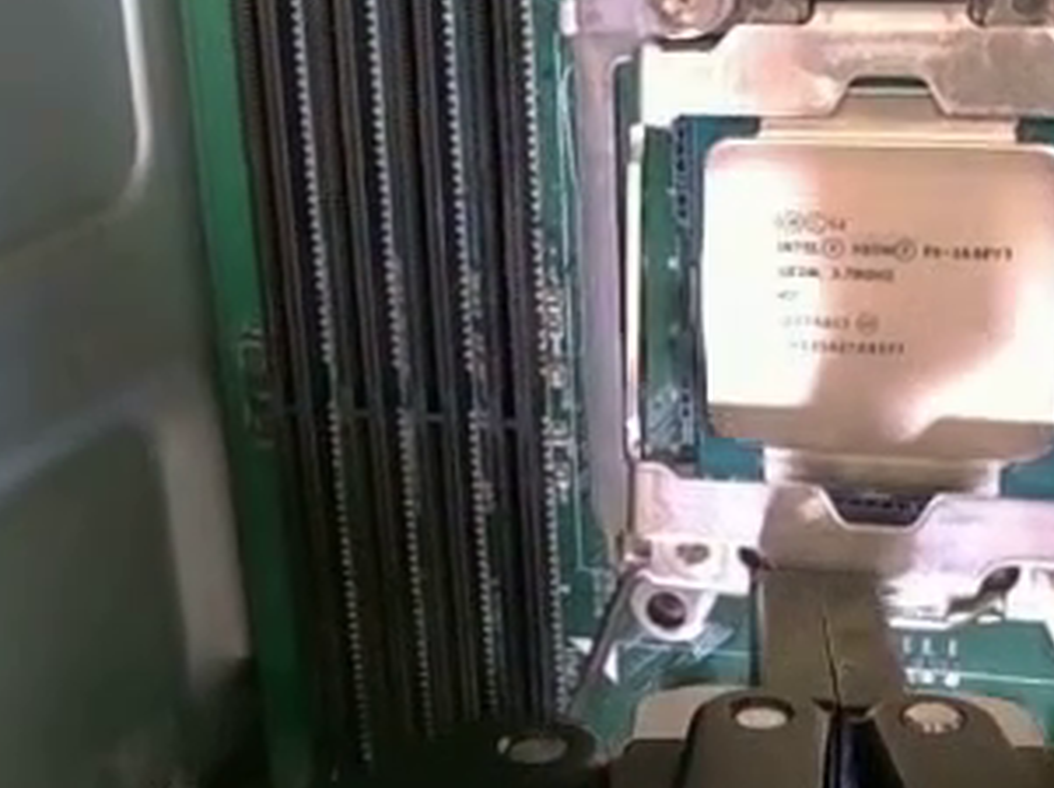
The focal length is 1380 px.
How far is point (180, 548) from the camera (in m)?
0.190
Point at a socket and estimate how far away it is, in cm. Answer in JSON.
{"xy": [901, 68], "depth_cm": 15.5}
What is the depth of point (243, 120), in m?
0.174
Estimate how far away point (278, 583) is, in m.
0.197
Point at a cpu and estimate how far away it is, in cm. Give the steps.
Position in the image: (884, 299)
Endpoints: (878, 474), (892, 142)
Size in the image = √((892 - 878)² + (474 - 142)²) = 332 px
Real size ≈ 4.1 cm
Depth = focal length · real size / size in the image = 1380 · 4.1 / 332 = 17.0 cm
